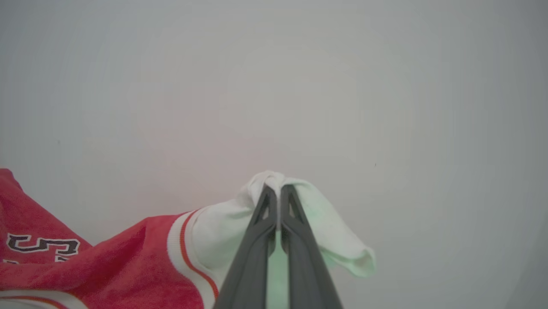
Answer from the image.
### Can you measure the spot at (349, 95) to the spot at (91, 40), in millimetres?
389 mm

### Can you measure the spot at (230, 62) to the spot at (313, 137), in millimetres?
144 mm

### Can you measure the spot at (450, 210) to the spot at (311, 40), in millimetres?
280 mm

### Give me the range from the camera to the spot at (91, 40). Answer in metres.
0.307 m

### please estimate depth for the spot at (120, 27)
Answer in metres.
0.294 m

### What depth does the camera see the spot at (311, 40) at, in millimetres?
252 mm

